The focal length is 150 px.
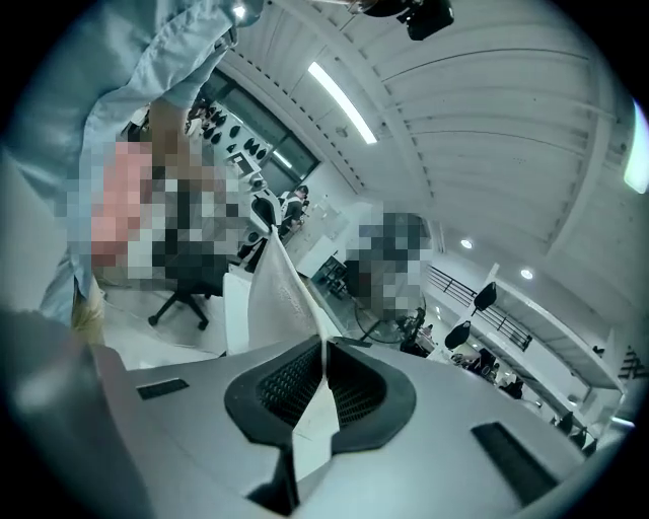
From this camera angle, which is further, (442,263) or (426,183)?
(442,263)

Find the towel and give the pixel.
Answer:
[279,295]

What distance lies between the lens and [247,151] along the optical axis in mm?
2518

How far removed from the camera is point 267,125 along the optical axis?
2401 mm

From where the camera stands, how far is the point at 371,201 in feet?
11.08

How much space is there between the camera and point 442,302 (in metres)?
5.77

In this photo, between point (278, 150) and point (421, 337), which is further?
point (278, 150)

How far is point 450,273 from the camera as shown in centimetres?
592.2

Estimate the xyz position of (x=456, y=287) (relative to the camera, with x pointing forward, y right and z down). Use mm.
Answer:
(5547, 5856, 1094)

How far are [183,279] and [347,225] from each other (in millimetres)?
3703

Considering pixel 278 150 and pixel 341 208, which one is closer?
pixel 278 150

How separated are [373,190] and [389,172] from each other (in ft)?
3.15

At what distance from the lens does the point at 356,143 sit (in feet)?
7.56

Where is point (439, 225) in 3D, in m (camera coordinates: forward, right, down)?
(5.404, 4.741, -1.551)

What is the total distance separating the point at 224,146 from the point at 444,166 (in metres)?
3.76

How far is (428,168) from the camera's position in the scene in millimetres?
1721

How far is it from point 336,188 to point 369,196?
2.731 feet

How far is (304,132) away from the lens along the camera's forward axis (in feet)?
8.15
